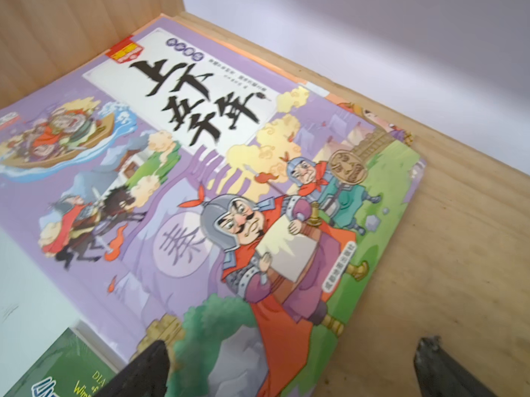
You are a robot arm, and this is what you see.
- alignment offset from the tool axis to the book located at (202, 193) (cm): 4.9 left, 3.4 up
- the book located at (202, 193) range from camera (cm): 13.9
